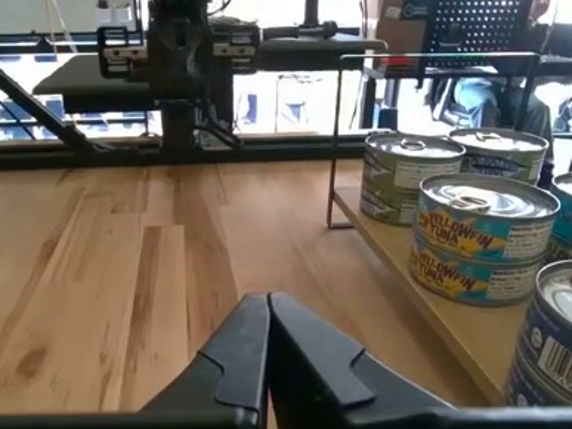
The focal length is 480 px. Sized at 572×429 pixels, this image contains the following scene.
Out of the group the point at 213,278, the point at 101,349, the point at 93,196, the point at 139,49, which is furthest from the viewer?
the point at 93,196

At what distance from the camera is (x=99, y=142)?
714 millimetres

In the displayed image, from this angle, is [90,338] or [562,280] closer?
[562,280]

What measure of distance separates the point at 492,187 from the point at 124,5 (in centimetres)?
322.5

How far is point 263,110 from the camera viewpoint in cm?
365.6

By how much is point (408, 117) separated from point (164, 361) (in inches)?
129.92

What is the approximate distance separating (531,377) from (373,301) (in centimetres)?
18.8

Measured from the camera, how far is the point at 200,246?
486mm

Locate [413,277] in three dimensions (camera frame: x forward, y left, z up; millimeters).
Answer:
(361, -91, -46)

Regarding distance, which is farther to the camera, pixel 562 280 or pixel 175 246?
pixel 175 246

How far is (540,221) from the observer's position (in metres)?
0.31

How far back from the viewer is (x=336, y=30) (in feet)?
3.79

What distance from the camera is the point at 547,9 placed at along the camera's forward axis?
7.974 ft

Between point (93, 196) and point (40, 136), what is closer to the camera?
point (93, 196)

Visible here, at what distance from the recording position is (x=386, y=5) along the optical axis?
2.32 meters

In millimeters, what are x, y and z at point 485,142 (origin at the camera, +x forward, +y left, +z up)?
(469, -181, 65)

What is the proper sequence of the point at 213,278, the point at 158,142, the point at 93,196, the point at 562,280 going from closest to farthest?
1. the point at 562,280
2. the point at 213,278
3. the point at 93,196
4. the point at 158,142

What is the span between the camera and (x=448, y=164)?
1.397 feet

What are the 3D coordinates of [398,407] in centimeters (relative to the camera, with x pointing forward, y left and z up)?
(6.0, -1.4, -2.4)

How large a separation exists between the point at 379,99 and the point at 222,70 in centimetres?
256.7

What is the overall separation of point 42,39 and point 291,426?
364.6 centimetres

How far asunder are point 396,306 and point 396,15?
7.243 feet

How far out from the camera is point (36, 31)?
3.10 m
